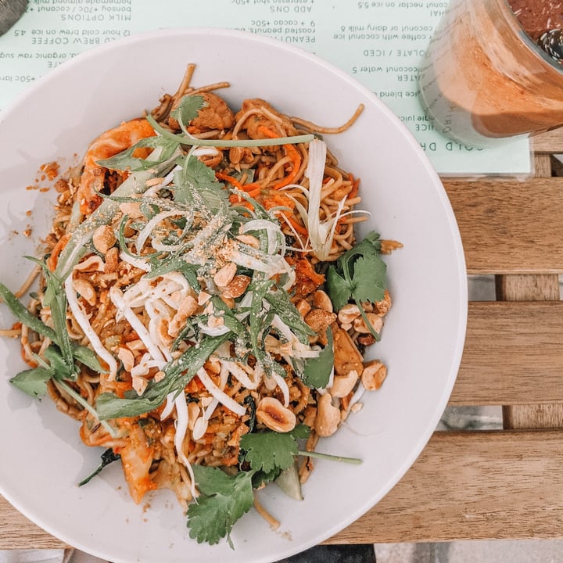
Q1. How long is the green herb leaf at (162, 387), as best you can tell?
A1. 6.4 cm.

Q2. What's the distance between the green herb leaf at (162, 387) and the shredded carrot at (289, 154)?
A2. 11.5 cm.

